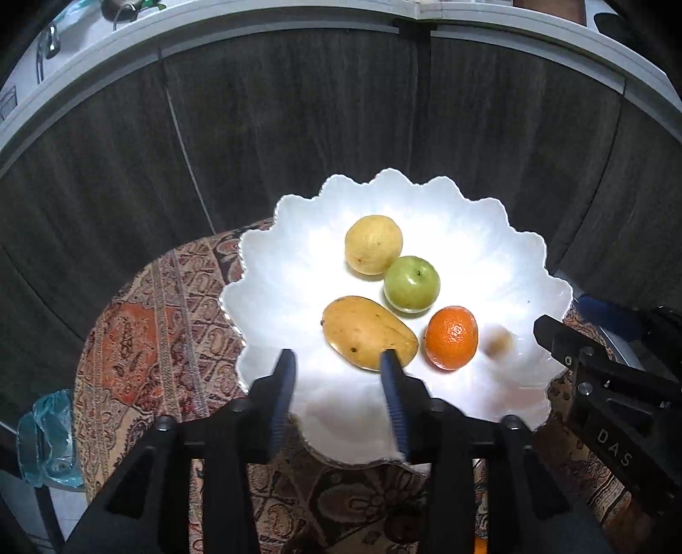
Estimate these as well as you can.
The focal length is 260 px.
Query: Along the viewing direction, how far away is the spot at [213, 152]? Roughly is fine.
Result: 32 cm
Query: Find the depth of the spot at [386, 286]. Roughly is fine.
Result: 21 cm
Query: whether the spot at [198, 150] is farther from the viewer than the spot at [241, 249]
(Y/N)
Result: Y
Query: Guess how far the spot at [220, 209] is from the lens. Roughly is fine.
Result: 40 cm
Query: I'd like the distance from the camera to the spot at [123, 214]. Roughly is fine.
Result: 29 cm
